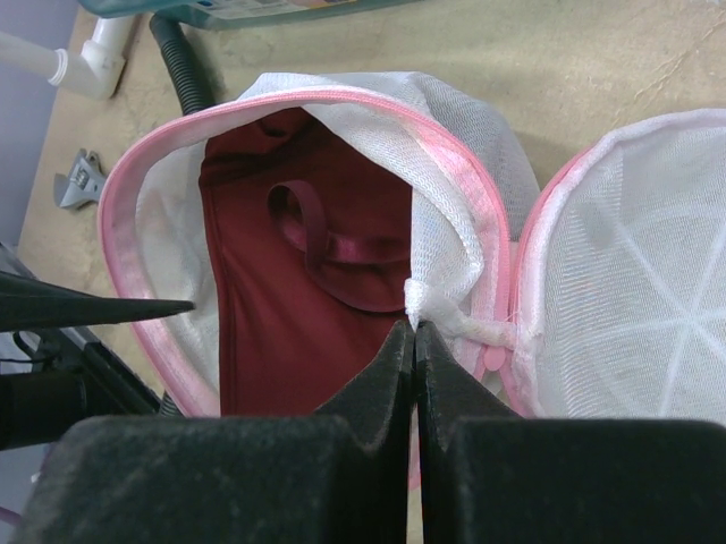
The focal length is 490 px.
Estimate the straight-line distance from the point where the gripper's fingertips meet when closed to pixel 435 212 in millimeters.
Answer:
37

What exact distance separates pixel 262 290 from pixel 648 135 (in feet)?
0.527

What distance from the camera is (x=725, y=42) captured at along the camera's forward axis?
19.3 centimetres

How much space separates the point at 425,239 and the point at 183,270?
0.351 feet

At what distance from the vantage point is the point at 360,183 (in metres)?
0.205

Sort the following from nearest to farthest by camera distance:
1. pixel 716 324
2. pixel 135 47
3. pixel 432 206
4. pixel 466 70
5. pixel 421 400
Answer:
pixel 421 400 < pixel 432 206 < pixel 716 324 < pixel 466 70 < pixel 135 47

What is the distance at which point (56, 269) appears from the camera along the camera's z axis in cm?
56.0

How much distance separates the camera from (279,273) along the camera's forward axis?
20.5 cm

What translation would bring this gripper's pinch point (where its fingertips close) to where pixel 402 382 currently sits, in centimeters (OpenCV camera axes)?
(-0.8, 0.4, -5.3)

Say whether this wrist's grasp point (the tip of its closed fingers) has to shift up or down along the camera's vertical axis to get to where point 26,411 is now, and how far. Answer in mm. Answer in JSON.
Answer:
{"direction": "down", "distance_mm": 95}

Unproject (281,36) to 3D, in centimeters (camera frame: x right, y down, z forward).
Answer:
(-5.8, -17.0, 36.6)

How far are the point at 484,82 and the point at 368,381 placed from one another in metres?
0.218

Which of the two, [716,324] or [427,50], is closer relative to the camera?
[716,324]

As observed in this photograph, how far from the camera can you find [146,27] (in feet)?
1.586

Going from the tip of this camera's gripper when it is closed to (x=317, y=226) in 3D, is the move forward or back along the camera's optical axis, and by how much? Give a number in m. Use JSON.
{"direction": "forward", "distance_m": 0.051}

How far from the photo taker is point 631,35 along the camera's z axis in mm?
217

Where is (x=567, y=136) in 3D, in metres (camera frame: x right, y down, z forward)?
(0.100, -0.066, 0.232)

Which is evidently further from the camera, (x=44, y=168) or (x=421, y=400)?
(x=44, y=168)

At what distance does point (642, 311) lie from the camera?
0.190m

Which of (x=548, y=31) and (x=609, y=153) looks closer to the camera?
(x=609, y=153)

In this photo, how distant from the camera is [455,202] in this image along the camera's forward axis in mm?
152

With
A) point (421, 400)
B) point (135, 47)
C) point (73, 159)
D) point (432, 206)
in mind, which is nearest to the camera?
point (421, 400)

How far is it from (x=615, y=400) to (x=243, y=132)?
0.590 feet

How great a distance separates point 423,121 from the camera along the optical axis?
0.508 ft

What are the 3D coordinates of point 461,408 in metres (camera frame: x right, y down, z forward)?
(0.016, 0.023, 0.080)
